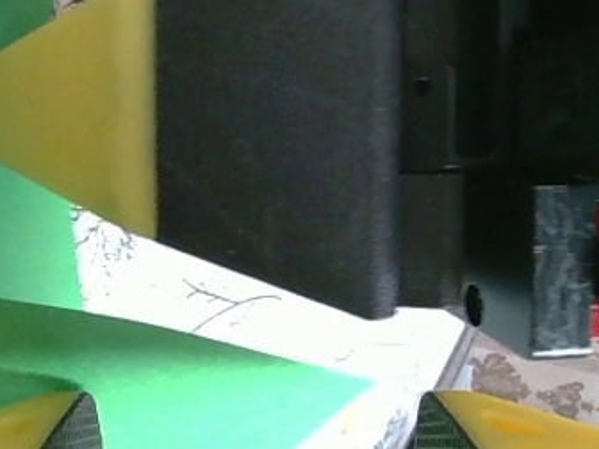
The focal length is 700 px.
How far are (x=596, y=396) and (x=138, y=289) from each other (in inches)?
24.00

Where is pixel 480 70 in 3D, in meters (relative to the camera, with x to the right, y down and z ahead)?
(0.027, -0.023, 0.105)

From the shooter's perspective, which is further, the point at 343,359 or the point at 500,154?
the point at 343,359

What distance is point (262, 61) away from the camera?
0.091 metres

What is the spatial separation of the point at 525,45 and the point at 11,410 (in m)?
0.085

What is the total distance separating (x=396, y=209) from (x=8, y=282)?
7.7 cm

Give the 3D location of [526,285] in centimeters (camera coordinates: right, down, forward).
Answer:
(3.0, 0.8, 9.6)

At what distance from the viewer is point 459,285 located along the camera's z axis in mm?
106

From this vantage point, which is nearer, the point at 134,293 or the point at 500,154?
the point at 500,154

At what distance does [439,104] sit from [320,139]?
0.79 inches

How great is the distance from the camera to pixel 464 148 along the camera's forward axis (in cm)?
10.5

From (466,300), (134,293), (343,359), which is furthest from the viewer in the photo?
(343,359)

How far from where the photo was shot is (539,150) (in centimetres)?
9.9

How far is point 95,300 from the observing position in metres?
0.156

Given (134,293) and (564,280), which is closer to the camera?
(564,280)

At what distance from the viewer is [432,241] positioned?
0.104 metres

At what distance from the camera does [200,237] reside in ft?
0.304

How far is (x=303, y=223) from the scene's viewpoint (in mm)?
94

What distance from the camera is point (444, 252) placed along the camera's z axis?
104 mm

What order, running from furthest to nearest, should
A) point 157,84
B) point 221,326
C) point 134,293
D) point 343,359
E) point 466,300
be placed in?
1. point 343,359
2. point 221,326
3. point 134,293
4. point 466,300
5. point 157,84

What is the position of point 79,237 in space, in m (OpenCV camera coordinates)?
(-0.048, 0.003, 0.147)

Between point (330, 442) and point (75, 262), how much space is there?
220mm
